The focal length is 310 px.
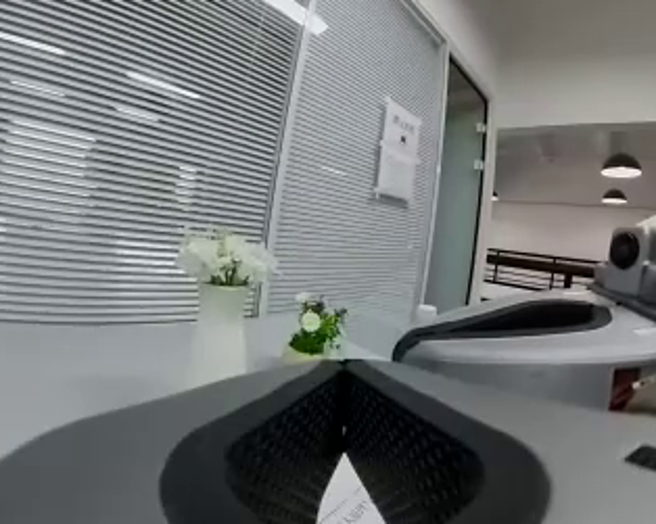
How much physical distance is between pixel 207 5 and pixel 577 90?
2.839 m

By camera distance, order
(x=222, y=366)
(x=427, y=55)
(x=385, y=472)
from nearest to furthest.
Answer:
1. (x=385, y=472)
2. (x=222, y=366)
3. (x=427, y=55)

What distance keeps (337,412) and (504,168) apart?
5645 millimetres

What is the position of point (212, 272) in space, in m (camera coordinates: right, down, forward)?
(-0.154, 0.017, 0.410)

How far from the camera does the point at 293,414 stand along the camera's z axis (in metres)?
0.086

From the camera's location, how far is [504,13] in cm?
225.7

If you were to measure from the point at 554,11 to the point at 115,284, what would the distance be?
3.789 metres

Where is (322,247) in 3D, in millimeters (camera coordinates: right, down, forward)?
(-21, -57, 1266)

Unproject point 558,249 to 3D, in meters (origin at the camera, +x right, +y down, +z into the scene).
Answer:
(3.826, -0.073, 4.519)

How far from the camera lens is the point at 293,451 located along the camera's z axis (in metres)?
0.087

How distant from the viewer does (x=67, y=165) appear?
2.043ft

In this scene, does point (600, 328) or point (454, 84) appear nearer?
point (600, 328)

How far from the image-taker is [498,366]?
94 mm

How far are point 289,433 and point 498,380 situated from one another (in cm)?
6.6

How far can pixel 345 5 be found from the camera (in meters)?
1.083

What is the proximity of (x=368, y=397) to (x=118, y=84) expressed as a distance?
92.3 cm

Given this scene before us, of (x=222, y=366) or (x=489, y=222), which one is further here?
(x=489, y=222)

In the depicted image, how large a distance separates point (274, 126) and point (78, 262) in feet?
2.380

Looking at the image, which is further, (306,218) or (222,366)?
(306,218)

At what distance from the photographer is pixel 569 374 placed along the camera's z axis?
3.31 inches

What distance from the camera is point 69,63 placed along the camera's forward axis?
0.549m

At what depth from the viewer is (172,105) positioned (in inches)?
29.87

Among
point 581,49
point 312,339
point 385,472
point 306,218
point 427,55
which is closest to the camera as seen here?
point 385,472
